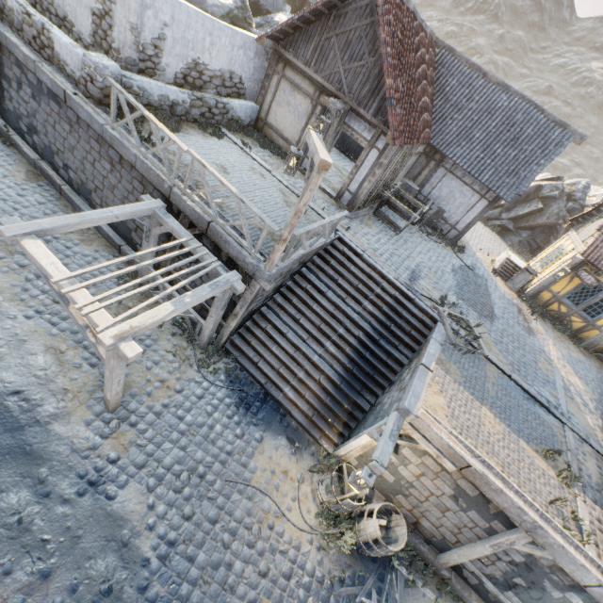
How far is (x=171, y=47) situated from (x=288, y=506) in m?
13.4

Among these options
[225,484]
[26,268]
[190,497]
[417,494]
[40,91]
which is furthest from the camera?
[40,91]

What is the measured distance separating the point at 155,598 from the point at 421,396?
6.56 m

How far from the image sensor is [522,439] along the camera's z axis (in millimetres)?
7883

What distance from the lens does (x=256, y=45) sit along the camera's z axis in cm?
1080

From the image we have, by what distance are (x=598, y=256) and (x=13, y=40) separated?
2229cm

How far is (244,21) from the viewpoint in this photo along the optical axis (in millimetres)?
14023

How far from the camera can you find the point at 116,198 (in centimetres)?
935

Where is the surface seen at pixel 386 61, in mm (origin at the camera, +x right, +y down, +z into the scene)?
(2446, -6878, 8648)

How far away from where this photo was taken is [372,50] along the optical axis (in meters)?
9.27

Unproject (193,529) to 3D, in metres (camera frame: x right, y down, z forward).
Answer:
(-2.26, 4.79, 6.32)

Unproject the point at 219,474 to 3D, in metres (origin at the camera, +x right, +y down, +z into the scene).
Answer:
(-1.96, 4.11, 7.17)

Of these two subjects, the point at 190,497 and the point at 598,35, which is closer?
the point at 190,497

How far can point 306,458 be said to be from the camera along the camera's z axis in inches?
329

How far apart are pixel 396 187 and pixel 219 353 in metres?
10.6

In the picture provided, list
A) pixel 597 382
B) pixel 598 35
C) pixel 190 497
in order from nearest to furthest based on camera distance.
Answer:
pixel 190 497
pixel 597 382
pixel 598 35

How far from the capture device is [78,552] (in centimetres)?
541

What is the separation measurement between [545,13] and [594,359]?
103 m

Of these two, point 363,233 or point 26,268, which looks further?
point 363,233

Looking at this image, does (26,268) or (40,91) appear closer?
(26,268)

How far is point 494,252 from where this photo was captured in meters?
17.9

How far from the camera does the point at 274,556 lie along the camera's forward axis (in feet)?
21.8

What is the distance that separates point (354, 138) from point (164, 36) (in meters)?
6.54
